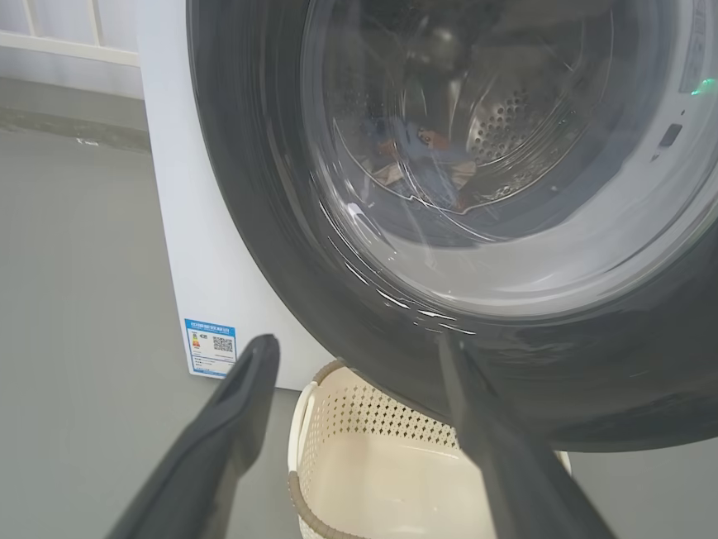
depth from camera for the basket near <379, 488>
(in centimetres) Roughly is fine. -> roughly 52 centimetres
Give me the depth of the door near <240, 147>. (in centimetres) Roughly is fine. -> roughly 35 centimetres
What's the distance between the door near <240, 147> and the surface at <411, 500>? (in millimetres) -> roughly 462 millimetres
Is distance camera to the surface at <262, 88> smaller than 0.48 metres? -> yes
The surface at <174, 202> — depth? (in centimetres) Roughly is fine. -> roughly 42 centimetres
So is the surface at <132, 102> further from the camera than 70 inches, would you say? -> no
